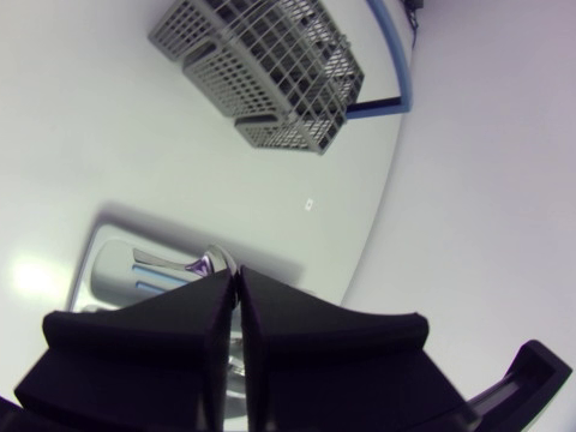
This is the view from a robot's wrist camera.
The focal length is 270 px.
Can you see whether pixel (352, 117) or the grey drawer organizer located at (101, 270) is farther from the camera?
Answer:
pixel (352, 117)
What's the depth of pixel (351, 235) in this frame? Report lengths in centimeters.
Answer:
about 60.7 centimeters
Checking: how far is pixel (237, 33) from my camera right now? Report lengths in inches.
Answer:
about 7.4 inches
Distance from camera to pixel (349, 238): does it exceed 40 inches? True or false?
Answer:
false
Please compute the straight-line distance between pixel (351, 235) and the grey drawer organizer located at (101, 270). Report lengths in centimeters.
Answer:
about 49.9 centimeters
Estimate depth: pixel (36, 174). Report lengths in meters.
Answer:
about 0.183 meters
